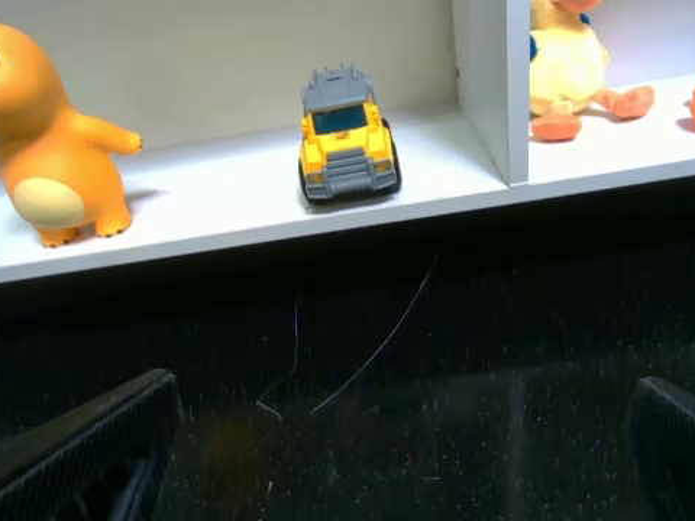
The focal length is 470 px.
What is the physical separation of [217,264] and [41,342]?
160mm

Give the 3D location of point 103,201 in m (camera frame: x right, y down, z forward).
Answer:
(-0.163, -0.039, 0.324)

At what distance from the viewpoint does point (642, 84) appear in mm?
405

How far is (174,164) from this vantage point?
1.418 feet

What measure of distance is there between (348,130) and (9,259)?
0.247m

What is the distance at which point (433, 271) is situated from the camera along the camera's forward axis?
39.3cm

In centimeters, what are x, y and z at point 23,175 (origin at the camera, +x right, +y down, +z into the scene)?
(-20.3, -5.3, 30.5)

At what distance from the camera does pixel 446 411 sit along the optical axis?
27.1 centimetres

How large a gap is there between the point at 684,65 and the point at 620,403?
32.6 cm

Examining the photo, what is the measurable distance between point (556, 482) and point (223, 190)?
290 mm

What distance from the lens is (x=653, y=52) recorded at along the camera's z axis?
0.393 m

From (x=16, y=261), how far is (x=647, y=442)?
1.211ft

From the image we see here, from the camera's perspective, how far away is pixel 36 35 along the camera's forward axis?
1.378 feet

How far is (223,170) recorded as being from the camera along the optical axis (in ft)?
1.305

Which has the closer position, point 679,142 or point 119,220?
point 679,142

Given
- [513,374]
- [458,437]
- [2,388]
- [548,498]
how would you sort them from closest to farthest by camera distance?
[548,498], [458,437], [513,374], [2,388]

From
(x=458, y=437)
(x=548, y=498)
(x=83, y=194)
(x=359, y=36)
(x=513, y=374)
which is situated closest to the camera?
(x=548, y=498)

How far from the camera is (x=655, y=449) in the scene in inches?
3.34

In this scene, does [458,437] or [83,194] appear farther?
[83,194]

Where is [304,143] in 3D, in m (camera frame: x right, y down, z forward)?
(-0.026, -0.073, 0.295)

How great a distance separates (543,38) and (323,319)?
25.7cm

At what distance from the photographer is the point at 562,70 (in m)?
0.316

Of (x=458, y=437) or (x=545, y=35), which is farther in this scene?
(x=545, y=35)
